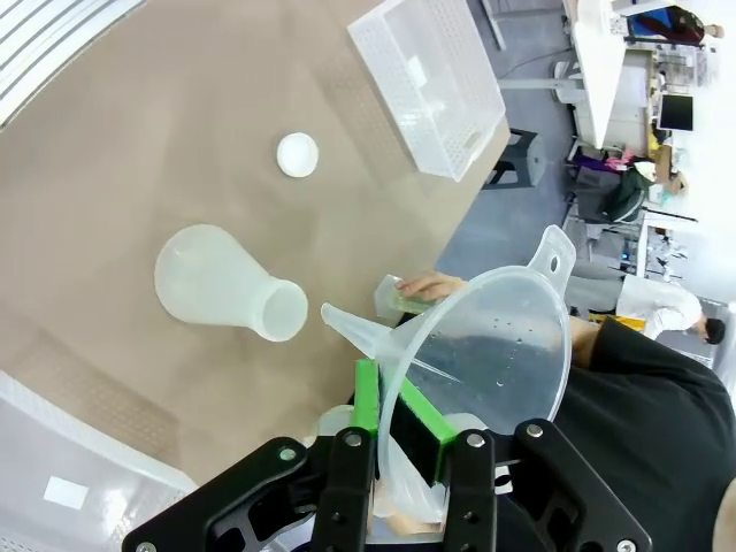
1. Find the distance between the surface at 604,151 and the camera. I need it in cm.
318.8 centimeters.
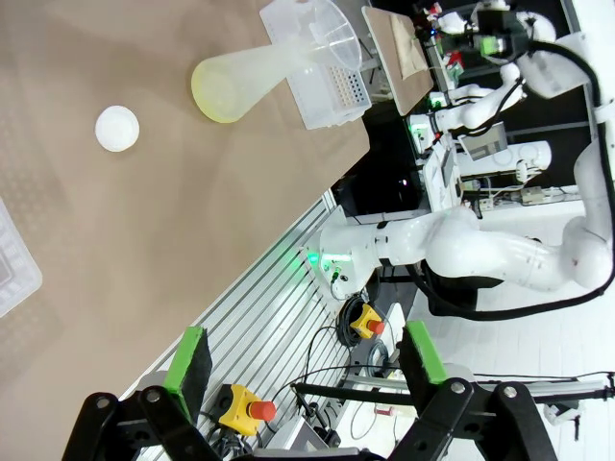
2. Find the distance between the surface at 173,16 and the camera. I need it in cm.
41.5 centimeters.
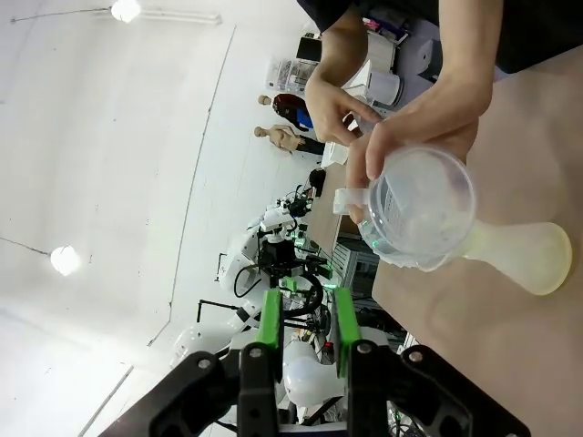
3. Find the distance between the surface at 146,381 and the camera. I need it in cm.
292.4 centimeters.
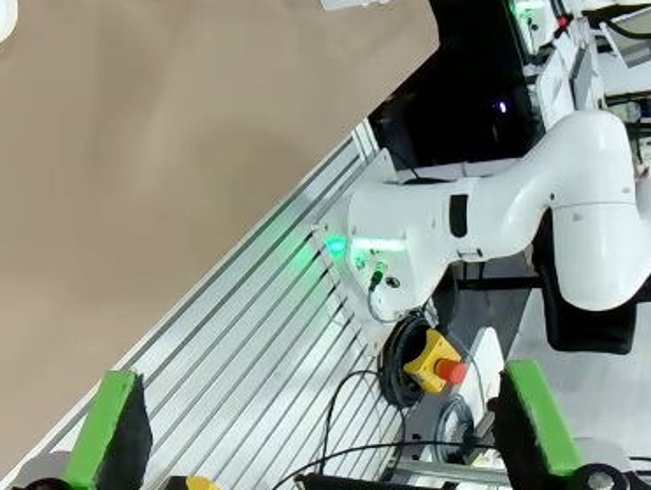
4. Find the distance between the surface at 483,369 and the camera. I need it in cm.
117.8 centimeters.
